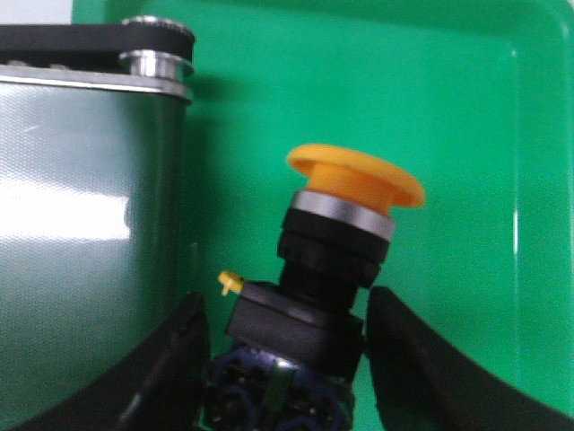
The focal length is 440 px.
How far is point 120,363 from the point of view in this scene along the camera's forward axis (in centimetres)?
8.0

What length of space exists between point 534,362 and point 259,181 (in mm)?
187

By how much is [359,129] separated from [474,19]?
0.09 meters

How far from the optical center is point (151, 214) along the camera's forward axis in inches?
6.41

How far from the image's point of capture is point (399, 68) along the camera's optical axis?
0.26 m

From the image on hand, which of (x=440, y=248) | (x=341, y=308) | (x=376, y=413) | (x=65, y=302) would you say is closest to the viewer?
(x=376, y=413)

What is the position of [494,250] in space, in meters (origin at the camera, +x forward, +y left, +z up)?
(0.267, -0.126, -0.027)

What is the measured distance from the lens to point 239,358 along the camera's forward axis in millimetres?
85

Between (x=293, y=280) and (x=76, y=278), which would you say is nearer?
(x=293, y=280)

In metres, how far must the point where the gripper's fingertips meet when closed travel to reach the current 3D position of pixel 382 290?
0.03

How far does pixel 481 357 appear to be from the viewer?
259 millimetres

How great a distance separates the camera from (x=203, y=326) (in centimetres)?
10.7

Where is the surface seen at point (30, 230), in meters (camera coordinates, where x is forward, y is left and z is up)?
(0.153, 0.088, -0.009)

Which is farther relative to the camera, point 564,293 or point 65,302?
point 564,293

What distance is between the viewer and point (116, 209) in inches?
6.28

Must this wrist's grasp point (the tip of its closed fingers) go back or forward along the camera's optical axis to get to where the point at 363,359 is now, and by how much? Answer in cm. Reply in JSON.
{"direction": "back", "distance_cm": 3.6}

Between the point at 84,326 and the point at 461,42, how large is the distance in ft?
0.82

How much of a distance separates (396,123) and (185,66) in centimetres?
13.4

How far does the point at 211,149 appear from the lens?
0.23 m

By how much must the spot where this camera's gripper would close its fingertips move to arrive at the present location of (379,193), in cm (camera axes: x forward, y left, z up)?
(0.0, -2.2, 3.5)

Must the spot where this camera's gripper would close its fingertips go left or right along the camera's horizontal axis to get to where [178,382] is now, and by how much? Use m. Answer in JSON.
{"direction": "left", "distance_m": 0.021}

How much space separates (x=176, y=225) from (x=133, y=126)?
0.04 metres

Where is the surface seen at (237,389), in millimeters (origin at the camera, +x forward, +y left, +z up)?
(82, 9, -34)

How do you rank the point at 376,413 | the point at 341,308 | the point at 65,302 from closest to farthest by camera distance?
the point at 376,413
the point at 341,308
the point at 65,302

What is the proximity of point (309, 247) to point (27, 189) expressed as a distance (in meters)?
0.11

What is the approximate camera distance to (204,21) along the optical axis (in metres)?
0.23
